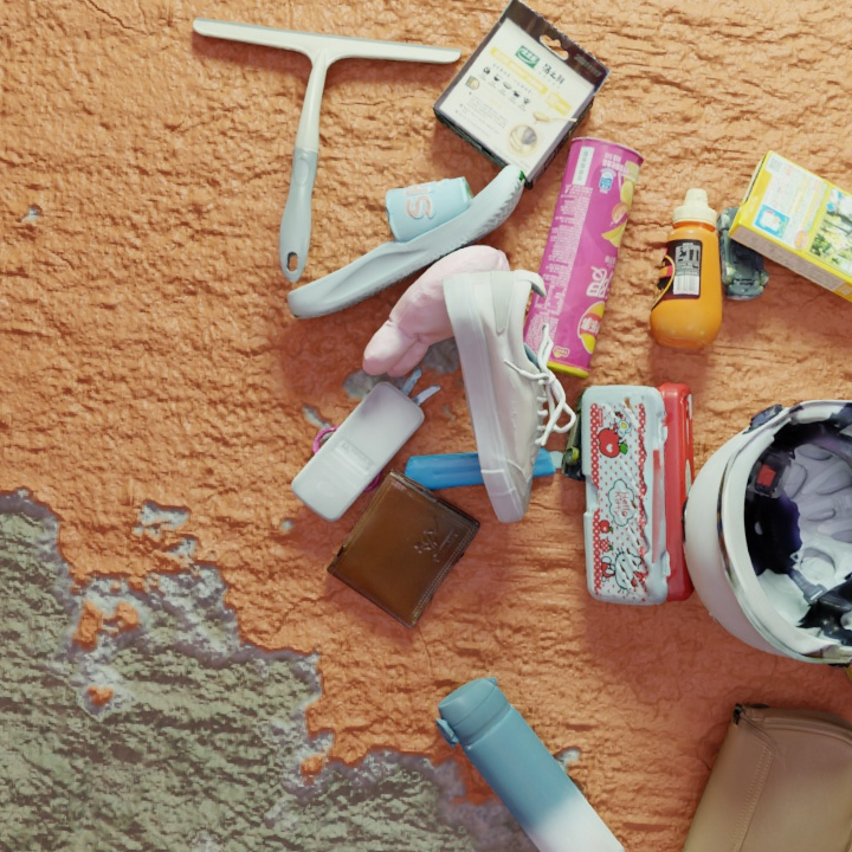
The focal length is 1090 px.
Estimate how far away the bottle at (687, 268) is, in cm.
101.4
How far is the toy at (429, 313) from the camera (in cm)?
97.2
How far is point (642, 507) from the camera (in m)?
0.957
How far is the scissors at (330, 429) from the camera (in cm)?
102.3
